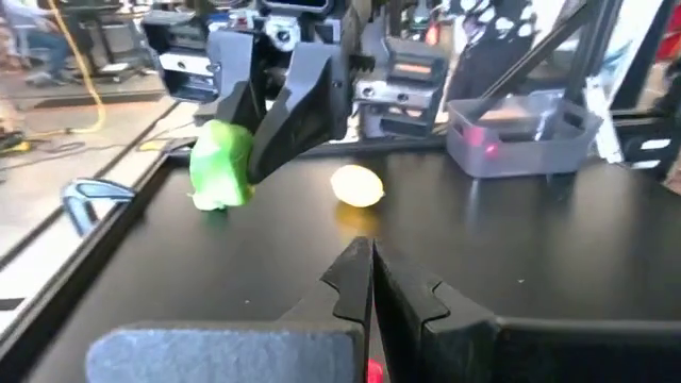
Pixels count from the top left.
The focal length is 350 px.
### For my lab report, what is the width of the lemon at [355, 182]?
1. 6.5 centimetres 2. 4.5 centimetres
1

### Estimate the distance from the camera to the lemon at [355, 182].
1. 44.0 centimetres 2. 9.5 centimetres 3. 94.7 centimetres 4. 20.4 centimetres
1

